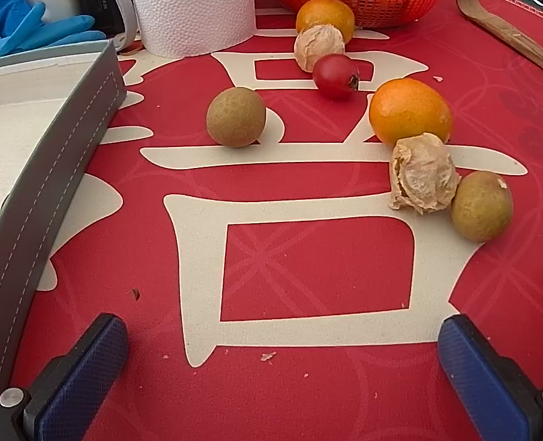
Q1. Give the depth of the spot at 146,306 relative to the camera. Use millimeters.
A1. roughly 120 mm

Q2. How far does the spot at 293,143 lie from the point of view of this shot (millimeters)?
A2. roughly 163 mm

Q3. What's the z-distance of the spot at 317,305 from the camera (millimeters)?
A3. roughly 120 mm

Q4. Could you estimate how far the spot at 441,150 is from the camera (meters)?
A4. roughly 0.13 m

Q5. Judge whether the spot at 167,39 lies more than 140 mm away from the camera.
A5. yes

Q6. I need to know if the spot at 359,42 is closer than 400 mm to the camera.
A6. yes

